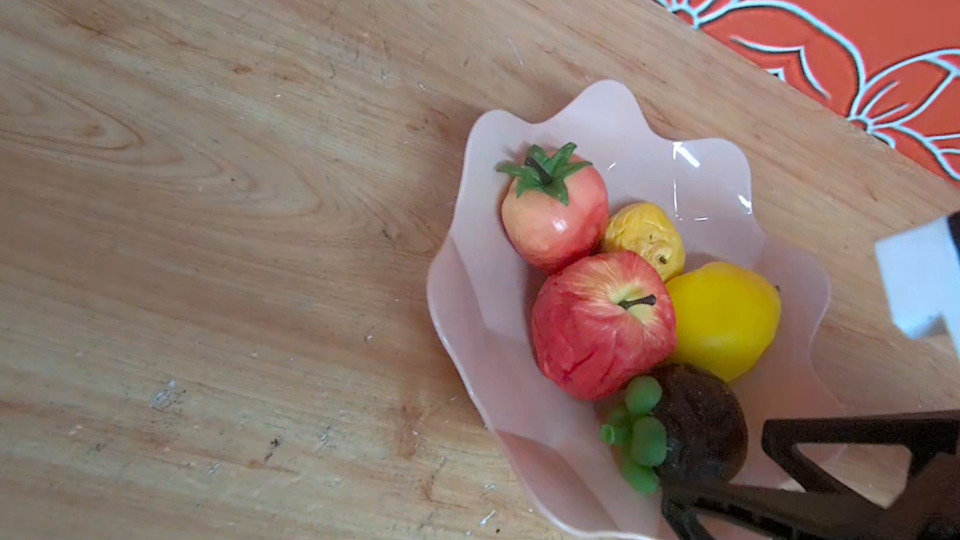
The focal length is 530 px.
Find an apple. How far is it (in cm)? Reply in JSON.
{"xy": [600, 315], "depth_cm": 25.0}
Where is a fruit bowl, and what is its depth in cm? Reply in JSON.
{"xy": [690, 178], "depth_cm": 35.3}
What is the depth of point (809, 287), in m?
0.34
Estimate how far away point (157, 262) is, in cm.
24.5
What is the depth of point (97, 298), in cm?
22.9
